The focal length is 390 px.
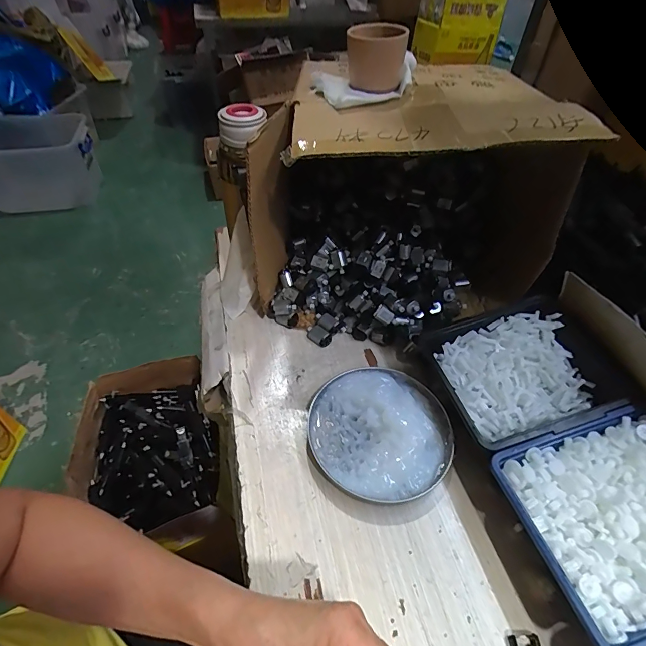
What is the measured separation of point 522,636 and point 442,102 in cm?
49.3

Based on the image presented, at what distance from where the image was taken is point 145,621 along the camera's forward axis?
23.6 centimetres

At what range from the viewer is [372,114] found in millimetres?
392

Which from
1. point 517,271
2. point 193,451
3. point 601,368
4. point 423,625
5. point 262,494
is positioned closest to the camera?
point 423,625

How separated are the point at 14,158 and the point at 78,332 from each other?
51.46 inches

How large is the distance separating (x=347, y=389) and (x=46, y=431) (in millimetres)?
1095

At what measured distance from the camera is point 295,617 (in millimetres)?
211

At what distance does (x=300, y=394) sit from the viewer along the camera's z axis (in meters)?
0.43

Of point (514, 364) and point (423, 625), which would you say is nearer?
point (423, 625)

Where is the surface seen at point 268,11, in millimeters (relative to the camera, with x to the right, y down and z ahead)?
(-226, -1296, 1604)

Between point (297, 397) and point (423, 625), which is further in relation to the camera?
point (297, 397)

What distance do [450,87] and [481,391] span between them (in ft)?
1.12

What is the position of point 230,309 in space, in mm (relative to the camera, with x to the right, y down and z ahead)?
(-121, -18, 502)

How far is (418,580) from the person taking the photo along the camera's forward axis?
0.32m

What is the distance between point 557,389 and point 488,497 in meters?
0.13

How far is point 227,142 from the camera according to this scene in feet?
1.35

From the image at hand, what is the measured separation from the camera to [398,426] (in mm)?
384

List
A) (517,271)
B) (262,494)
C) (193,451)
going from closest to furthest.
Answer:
(262,494)
(517,271)
(193,451)

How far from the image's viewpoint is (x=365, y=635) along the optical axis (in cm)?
20.3

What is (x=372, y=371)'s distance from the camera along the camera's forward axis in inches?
17.30

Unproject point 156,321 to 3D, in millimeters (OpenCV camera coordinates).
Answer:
(-600, -6, 1395)

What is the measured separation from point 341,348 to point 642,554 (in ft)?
1.05

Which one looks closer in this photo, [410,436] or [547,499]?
[547,499]
